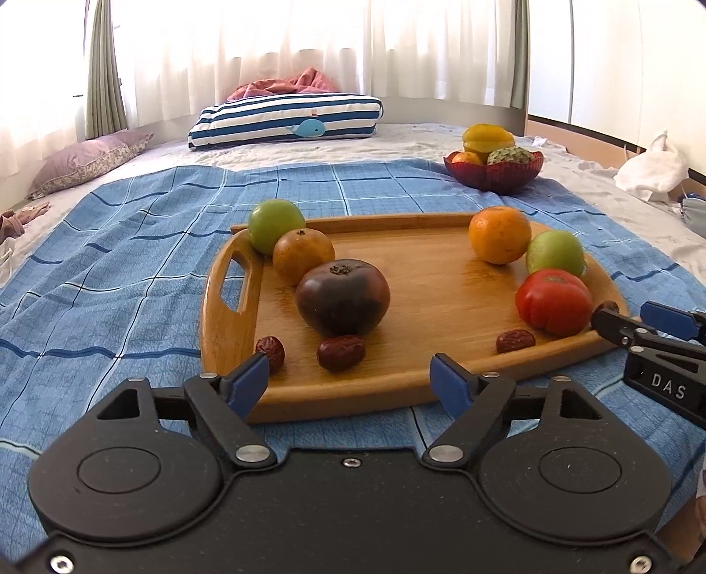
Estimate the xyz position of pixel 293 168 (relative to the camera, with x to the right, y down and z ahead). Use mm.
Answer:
(-116, -217, 618)

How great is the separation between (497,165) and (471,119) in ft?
4.334

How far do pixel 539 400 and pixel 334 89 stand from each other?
163.8 centimetres

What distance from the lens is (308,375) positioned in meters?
0.200

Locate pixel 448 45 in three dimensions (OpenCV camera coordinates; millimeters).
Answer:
(507, -1228, 1364)

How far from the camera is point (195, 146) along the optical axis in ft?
3.417

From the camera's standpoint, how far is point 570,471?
4.6cm

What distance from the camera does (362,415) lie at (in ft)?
0.587

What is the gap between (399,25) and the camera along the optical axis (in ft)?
4.297

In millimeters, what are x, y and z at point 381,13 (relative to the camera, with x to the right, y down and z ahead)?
(145, -1331, 1260)

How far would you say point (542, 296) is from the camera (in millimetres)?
215

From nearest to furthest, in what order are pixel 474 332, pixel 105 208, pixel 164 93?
1. pixel 474 332
2. pixel 105 208
3. pixel 164 93

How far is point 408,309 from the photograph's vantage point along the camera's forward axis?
10.16 inches

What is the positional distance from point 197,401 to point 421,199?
1.580ft

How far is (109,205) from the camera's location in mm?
497

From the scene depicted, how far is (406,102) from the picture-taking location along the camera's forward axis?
153.1 centimetres

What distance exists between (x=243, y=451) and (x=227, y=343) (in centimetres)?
15.2

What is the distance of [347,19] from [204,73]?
0.766 meters

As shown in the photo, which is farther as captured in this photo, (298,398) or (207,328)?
(207,328)

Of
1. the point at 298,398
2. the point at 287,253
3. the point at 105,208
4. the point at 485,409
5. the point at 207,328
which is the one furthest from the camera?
the point at 105,208

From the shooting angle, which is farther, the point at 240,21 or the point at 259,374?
the point at 240,21

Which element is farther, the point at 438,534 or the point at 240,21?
the point at 240,21

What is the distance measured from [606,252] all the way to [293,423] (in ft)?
1.394
